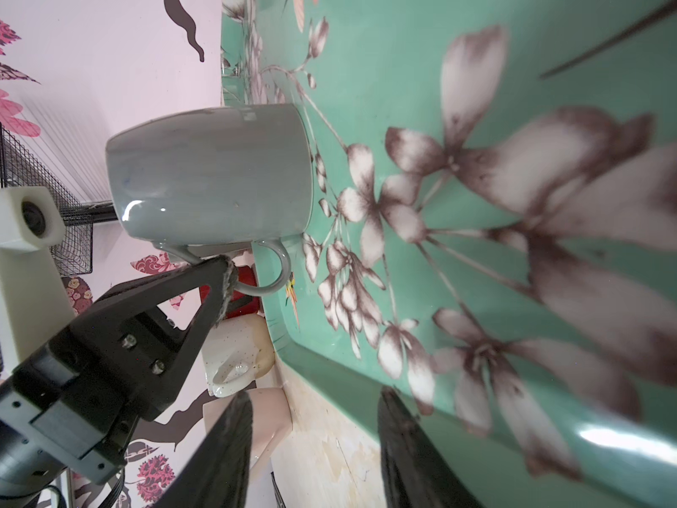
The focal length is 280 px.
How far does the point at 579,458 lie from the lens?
6.8 cm

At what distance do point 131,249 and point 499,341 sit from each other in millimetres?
913

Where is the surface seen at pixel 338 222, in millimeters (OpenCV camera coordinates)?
(-1, -16, 151)

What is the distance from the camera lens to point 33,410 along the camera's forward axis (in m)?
0.122

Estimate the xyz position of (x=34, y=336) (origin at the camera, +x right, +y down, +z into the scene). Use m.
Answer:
(-0.159, 0.040, 0.136)

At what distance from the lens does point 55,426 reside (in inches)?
4.94

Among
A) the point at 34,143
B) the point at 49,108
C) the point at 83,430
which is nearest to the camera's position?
the point at 83,430

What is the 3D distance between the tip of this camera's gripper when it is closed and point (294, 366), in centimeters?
15.1

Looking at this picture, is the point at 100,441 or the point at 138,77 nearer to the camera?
the point at 100,441

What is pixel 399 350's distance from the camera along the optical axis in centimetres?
12.3

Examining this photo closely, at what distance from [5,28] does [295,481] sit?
70.6 centimetres

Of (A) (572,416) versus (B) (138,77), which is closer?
(A) (572,416)

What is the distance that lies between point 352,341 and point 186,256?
0.364 ft

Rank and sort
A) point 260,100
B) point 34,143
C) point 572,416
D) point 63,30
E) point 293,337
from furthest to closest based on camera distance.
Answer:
1. point 34,143
2. point 63,30
3. point 293,337
4. point 260,100
5. point 572,416

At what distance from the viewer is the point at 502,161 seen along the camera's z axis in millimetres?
70

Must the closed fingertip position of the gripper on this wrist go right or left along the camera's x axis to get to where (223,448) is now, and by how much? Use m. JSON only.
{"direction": "left", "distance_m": 0.020}

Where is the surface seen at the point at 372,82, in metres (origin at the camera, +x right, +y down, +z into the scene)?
(0.012, -0.060, 0.107)

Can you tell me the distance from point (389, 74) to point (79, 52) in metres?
0.543

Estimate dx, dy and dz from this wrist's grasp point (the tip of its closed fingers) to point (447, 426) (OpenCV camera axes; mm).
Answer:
(44, 6, 3)

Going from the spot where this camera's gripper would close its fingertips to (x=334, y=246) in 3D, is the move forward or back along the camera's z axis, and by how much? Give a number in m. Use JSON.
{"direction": "forward", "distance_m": 0.066}

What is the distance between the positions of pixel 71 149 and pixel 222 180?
0.634 m

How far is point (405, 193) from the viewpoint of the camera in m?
0.101

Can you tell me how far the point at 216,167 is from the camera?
0.142 m

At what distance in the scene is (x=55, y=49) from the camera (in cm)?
36.7

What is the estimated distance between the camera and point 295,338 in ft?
0.918

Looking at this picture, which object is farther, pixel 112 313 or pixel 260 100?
pixel 260 100

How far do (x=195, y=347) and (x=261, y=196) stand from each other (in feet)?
0.312
